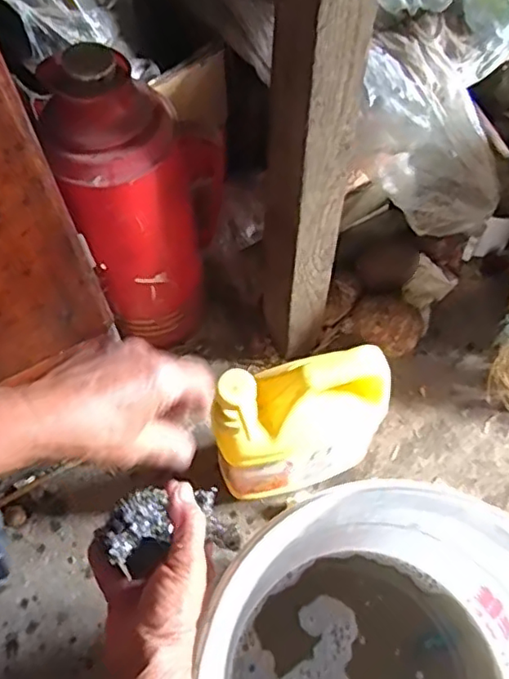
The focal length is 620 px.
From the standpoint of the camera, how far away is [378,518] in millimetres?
477

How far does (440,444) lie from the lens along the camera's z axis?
68.7 centimetres

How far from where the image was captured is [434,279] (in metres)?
0.77

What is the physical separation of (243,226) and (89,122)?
0.965 ft

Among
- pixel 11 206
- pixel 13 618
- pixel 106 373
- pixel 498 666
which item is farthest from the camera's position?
pixel 13 618

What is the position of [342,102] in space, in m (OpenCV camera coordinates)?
(0.066, -0.177, 0.455)

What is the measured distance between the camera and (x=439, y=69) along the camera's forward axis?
1.872 ft

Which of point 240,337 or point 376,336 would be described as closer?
point 376,336

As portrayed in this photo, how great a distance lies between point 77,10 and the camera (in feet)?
1.76

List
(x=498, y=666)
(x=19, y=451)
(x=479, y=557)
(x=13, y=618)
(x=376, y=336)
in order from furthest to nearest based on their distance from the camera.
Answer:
1. (x=376, y=336)
2. (x=13, y=618)
3. (x=498, y=666)
4. (x=479, y=557)
5. (x=19, y=451)

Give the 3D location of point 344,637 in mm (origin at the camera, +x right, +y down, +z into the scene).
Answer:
(77, 255, 537)

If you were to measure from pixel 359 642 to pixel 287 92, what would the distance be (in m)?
0.46

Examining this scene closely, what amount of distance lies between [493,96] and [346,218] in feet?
0.79

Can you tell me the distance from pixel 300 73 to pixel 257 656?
1.538ft

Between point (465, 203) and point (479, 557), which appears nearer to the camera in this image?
point (479, 557)

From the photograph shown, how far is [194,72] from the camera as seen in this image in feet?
1.99

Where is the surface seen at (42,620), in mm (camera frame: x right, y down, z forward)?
(-207, 275, 609)

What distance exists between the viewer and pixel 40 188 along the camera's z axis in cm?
37.9

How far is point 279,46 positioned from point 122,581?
1.298 feet

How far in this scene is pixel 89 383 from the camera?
33.4 centimetres

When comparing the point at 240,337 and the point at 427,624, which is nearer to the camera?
the point at 427,624

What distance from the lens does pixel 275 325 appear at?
701 mm

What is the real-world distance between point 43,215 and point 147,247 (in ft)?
0.55
